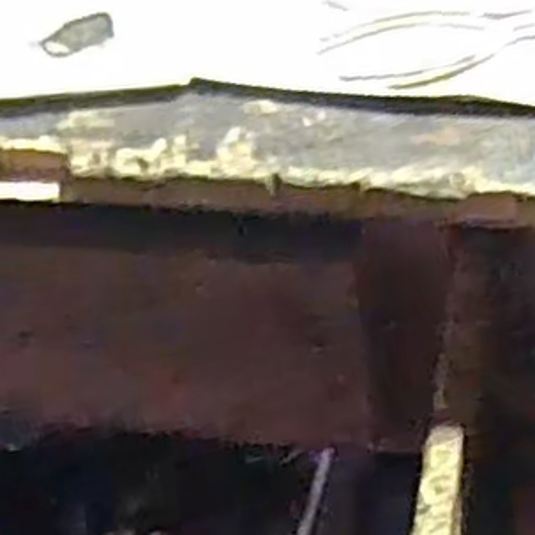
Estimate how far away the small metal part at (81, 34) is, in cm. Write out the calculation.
Endpoints: (39, 47), (114, 22)
Physical size: about 3.5 cm
Size in pixels = sqrt((114 - 39)^2 + (47 - 22)^2) = 79 px
Focal length: about 1120 px
Depth = focal length * physical size / size in pixels = 1120 * 3.5 / 79 = 49.6 cm
